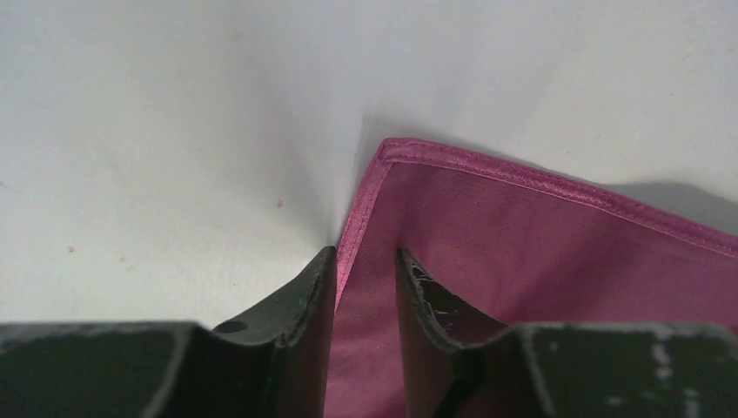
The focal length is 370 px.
- viewer distance to the spot at pixel (x=465, y=70): 117 millimeters
- camera-to-spot at pixel (x=337, y=78) distance: 117 millimeters
- viewer distance to the spot at pixel (x=243, y=319): 77 millimeters
- camera depth of the spot at pixel (x=105, y=160): 128 millimeters
- camera depth of the spot at pixel (x=405, y=270): 114 millimeters
